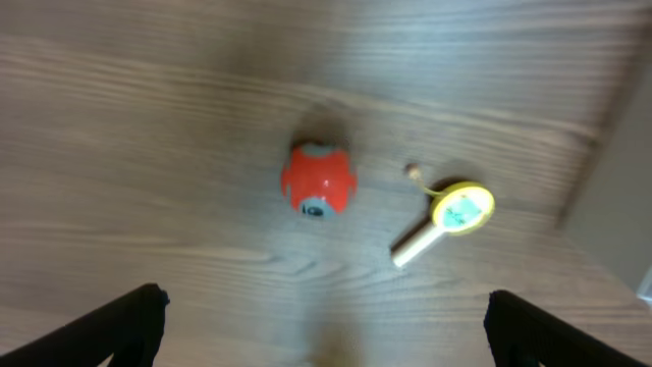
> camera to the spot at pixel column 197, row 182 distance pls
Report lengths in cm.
29.2 cm.
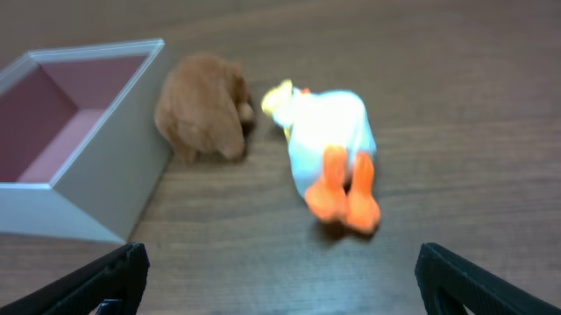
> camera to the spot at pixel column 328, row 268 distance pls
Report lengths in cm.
21.4 cm.
